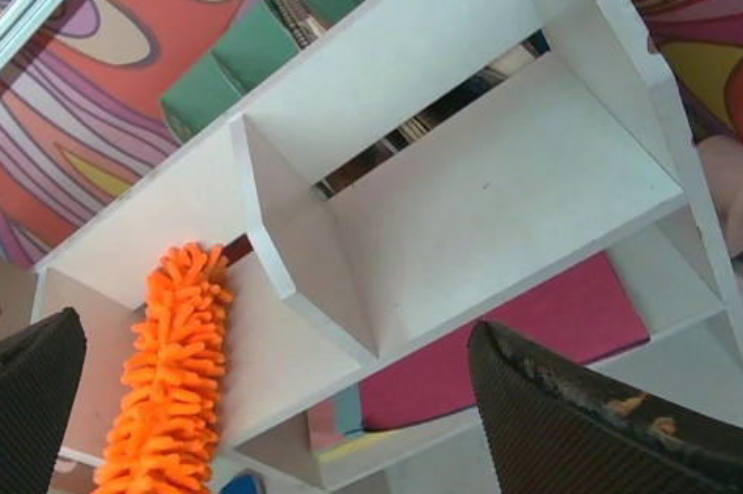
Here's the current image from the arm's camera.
Find: distance between gripper tips and the bookshelf seen at column 570, row 164.
Approximately 0.273 metres.

